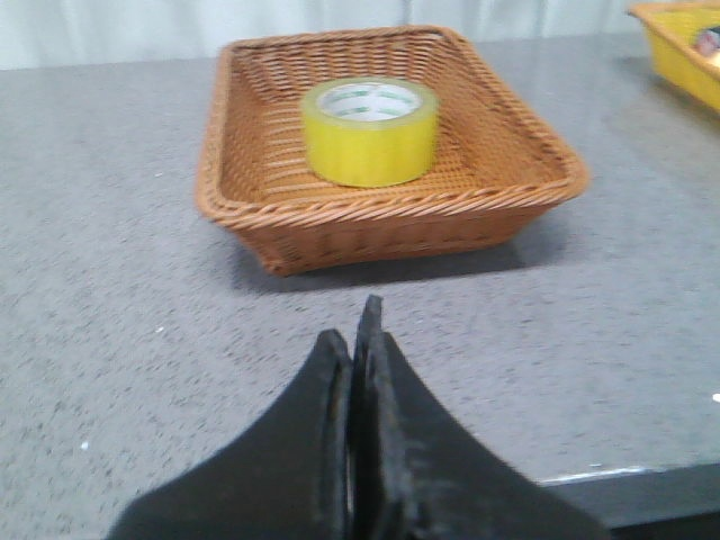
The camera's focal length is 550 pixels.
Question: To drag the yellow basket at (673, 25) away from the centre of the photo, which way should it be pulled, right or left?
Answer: Right

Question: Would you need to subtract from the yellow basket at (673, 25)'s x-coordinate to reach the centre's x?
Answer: Yes

